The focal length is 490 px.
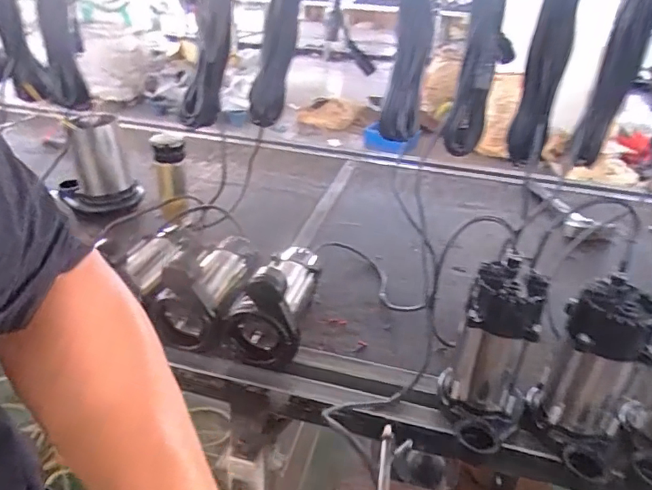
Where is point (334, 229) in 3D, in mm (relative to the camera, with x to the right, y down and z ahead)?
(22, -37, 1206)

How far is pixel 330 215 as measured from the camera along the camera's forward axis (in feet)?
4.05

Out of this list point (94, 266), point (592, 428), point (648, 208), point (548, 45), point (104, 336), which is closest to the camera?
point (104, 336)

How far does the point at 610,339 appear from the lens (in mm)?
581

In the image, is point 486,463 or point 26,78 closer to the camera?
point 486,463

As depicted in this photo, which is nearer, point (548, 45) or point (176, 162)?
point (548, 45)

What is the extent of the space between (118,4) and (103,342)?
1492 mm

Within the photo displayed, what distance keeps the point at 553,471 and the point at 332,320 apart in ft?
1.33

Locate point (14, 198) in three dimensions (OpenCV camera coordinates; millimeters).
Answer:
(-176, -26, 279)

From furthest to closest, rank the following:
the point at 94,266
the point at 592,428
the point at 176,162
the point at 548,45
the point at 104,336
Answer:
1. the point at 176,162
2. the point at 548,45
3. the point at 592,428
4. the point at 94,266
5. the point at 104,336

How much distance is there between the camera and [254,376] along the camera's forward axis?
75.2cm

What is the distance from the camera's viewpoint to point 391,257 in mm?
1072

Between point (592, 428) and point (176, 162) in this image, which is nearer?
point (592, 428)

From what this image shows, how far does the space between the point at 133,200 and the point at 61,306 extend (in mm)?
953

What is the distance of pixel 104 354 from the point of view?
299mm

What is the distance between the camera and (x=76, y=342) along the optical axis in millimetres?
298

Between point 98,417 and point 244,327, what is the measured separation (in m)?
0.47

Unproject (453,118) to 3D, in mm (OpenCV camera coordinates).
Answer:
(213, -211, 825)

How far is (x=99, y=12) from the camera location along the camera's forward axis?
154.9cm

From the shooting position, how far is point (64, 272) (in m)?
0.32

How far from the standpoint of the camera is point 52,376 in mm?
301

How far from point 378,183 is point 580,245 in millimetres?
539

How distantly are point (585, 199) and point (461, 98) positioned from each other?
0.79m
